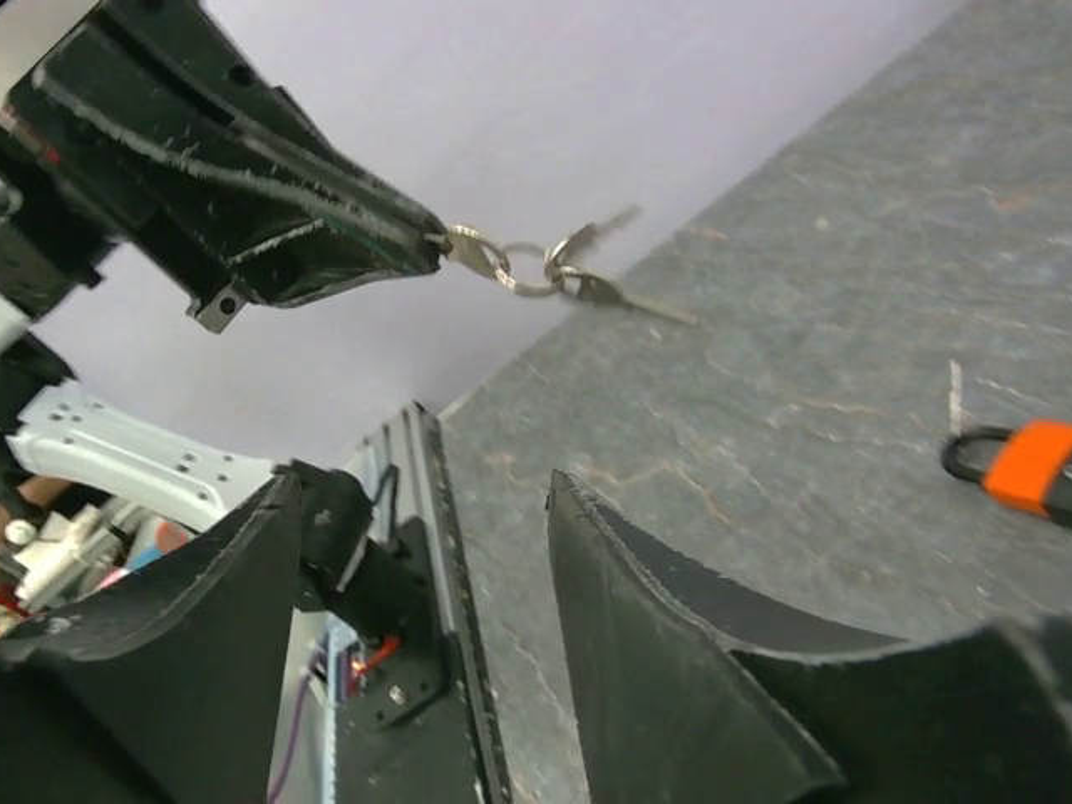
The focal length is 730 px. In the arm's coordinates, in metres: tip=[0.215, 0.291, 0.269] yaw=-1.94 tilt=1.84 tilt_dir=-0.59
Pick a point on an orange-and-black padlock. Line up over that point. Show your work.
Orange-and-black padlock: pixel (1064, 473)
Going straight down, the gripper lands: below the picture
Offset right in the picture ≈ 0.153 m
Offset up in the picture ≈ 0.123 m
Picture right, in the arm's axes = (cos(yaw), sin(yaw)) = (cos(-1.94), sin(-1.94)) = (-0.361, -0.933)
Picture up, in the arm's axes = (-sin(yaw), cos(yaw)) = (0.933, -0.361)
Move = offset right * picture right + offset up * picture up = 0.153 * (-0.361, -0.933) + 0.123 * (0.933, -0.361) = (0.060, -0.187) m
New position = tip + move = (0.215, 0.291) + (0.060, -0.187) = (0.275, 0.104) m
Distance to move = sqrt(0.060^2 + (-0.187)^2) = 0.196 m
Lined up to begin with (within 0.02 m)? 0.196 >= 0.02, so no
